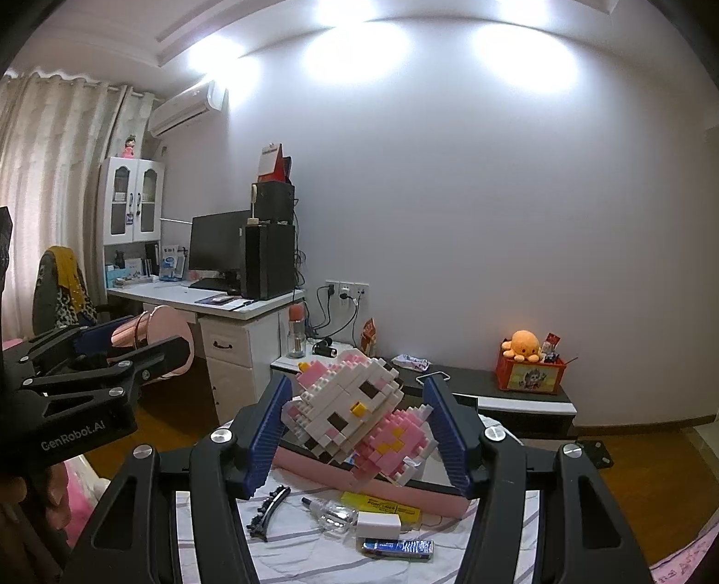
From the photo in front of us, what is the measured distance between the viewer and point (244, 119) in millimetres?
1529

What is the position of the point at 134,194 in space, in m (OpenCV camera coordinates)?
(-1.733, -0.793, 1.594)

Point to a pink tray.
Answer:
(310,463)

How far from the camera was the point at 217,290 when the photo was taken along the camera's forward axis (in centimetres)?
145.1

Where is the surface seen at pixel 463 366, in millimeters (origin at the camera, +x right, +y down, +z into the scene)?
(541, 381, 1371)

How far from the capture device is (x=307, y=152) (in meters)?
1.437

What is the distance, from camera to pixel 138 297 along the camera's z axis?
131.6cm

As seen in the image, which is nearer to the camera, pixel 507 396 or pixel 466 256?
pixel 507 396

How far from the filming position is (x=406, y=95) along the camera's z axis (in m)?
1.230

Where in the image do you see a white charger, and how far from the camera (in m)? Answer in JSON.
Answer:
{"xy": [379, 523], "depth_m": 0.226}

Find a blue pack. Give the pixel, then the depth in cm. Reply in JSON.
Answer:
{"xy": [402, 546], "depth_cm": 20.6}

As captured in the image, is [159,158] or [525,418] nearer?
[525,418]

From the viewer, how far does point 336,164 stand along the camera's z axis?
1.403 m

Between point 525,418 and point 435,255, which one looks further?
point 435,255

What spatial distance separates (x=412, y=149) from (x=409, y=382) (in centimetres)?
111.8

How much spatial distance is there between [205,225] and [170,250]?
62.7 centimetres

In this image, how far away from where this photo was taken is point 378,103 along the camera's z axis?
4.201ft

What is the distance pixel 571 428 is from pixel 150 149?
11.769 ft

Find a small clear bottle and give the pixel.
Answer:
(333, 511)

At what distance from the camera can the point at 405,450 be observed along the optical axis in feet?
0.286

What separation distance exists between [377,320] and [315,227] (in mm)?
595
